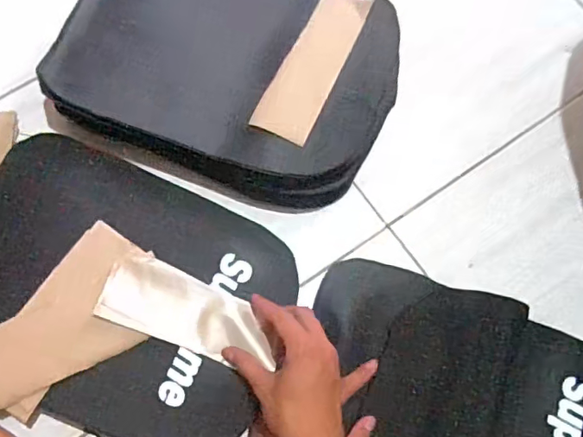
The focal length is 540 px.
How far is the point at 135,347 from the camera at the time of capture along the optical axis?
0.529m

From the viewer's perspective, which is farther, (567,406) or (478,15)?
(478,15)

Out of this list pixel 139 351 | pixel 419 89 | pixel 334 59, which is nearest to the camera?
pixel 139 351

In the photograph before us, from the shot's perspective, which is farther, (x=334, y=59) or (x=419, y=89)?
(x=419, y=89)

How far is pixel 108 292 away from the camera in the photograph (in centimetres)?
52.8

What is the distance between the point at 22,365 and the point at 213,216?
0.798 ft

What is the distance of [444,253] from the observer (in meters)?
0.632

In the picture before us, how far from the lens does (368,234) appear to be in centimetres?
63.0

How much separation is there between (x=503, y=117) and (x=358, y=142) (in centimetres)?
19.0

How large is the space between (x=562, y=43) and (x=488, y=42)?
0.091m

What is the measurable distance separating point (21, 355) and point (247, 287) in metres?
0.236

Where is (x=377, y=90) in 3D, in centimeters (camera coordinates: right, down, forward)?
(9.2, -13.8, 62.4)

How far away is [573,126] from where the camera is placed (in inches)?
29.13

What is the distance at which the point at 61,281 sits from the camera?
1.715ft

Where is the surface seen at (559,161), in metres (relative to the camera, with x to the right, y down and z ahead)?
(0.308, -0.062, 0.666)

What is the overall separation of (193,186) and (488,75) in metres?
0.375

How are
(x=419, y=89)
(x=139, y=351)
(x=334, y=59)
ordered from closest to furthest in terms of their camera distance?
(x=139, y=351) → (x=334, y=59) → (x=419, y=89)

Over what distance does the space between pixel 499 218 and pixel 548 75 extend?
19.0cm

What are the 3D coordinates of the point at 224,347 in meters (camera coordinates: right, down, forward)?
(-0.071, 0.135, 0.539)

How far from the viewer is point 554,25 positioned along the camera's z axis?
0.687 meters

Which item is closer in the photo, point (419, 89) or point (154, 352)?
point (154, 352)

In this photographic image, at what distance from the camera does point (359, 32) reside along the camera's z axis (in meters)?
0.620

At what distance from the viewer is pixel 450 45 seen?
27.11 inches
